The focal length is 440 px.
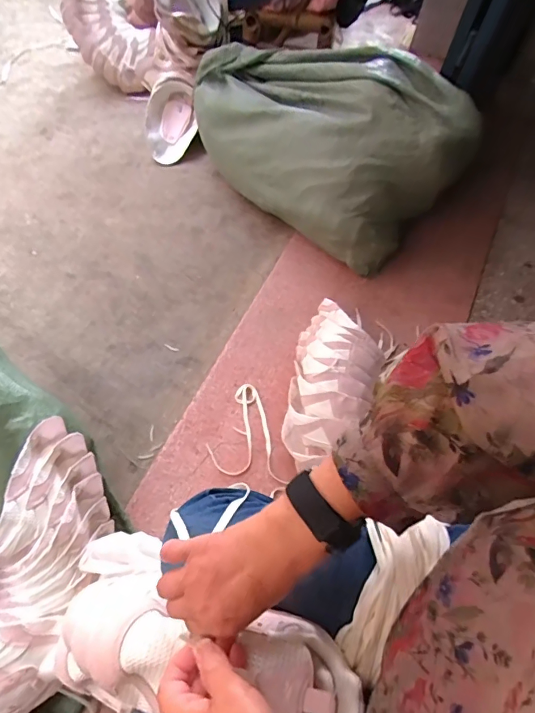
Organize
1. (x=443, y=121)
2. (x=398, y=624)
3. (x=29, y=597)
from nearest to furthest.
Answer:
(x=398, y=624)
(x=29, y=597)
(x=443, y=121)

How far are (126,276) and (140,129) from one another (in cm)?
63.4

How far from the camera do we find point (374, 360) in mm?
889

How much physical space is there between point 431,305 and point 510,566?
3.153ft

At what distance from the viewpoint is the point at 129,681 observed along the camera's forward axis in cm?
36.8

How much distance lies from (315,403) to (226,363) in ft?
0.899

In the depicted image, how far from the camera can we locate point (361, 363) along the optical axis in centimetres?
87.0

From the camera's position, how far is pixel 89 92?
1594 mm

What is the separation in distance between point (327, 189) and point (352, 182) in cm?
5.8

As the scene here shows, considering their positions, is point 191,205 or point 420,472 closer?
point 420,472

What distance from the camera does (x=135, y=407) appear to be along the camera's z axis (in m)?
0.974

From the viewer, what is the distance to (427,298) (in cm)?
115.4

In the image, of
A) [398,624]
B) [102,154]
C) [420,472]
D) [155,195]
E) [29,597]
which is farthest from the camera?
[102,154]

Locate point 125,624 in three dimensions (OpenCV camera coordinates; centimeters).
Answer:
(-12.0, 22.7, 37.1)

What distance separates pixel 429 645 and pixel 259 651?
13.7cm

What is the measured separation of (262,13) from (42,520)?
1593 millimetres

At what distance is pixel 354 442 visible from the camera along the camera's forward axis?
314 mm

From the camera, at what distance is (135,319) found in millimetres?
1100

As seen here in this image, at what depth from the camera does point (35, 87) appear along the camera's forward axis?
1.632m

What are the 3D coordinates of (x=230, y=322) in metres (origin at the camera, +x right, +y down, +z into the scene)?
(-0.094, -0.085, 1.109)

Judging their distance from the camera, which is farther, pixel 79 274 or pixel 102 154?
pixel 102 154

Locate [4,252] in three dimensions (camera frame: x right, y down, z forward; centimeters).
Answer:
(-72.9, -28.8, 121.6)

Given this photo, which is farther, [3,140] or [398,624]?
[3,140]
